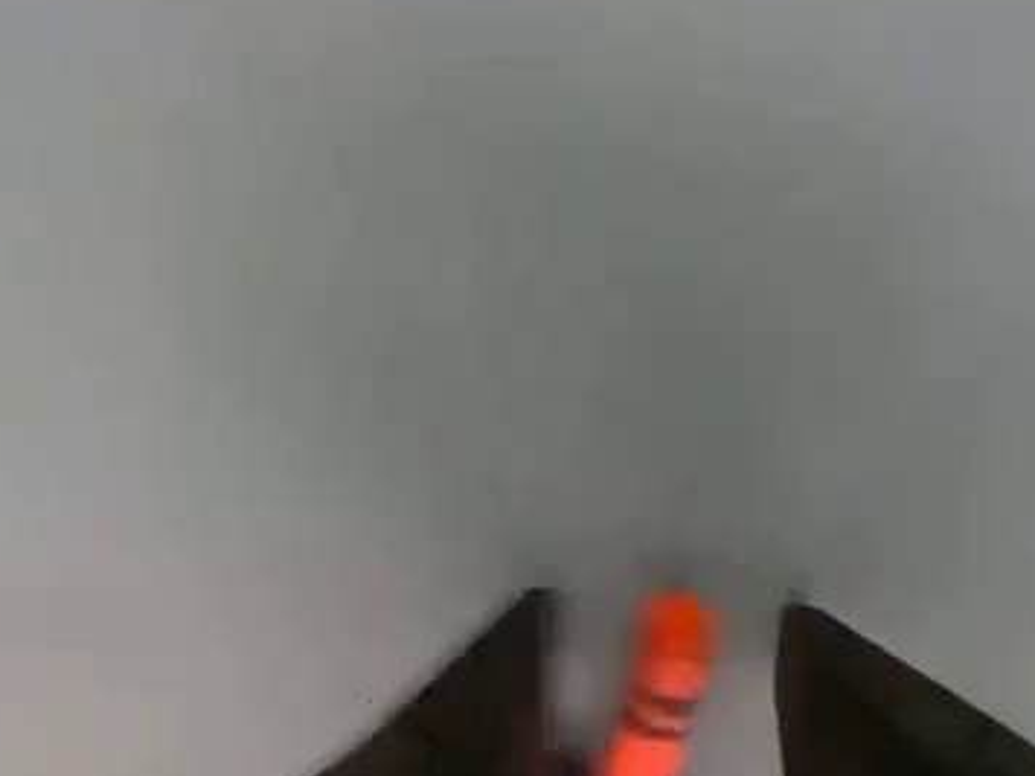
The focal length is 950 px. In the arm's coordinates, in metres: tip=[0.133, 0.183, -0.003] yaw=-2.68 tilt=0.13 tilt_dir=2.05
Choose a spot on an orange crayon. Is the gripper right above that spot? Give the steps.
Orange crayon: pixel (641, 722)
Going straight down, the gripper lands at: (660, 647)
Gap right in the image: about -0.001 m
Gap up in the image: about -0.009 m
Image right, in the arm's axes = (cos(yaw), sin(yaw)) = (cos(-2.68), sin(-2.68)) = (-0.895, -0.445)
Image up, in the arm's axes = (-sin(yaw), cos(yaw)) = (0.445, -0.895)
Move = gap right * image right + gap up * image up = -0.001 * (-0.895, -0.445) + (-0.009) * (0.445, -0.895) = (-0.003, 0.008) m
Target = tip + move = (0.133, 0.183) + (-0.003, 0.008) = (0.130, 0.191) m
Length of the move = sqrt((-0.003)^2 + 0.008^2) = 0.009 m
Lined up (within 0.02 m)? 0.009 < 0.02, so yes
